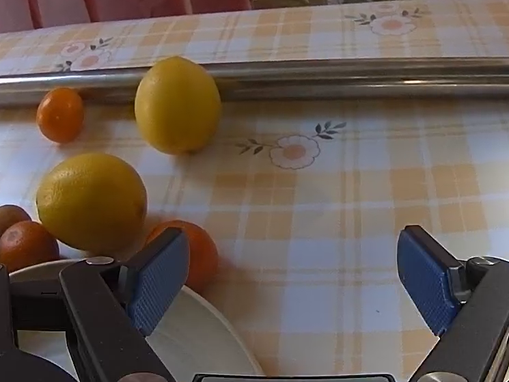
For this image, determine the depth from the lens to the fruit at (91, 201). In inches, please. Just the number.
9.5
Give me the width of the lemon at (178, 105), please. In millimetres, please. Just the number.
53
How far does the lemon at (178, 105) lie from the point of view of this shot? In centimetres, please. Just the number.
29.5
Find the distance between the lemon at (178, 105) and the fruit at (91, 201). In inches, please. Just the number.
3.2
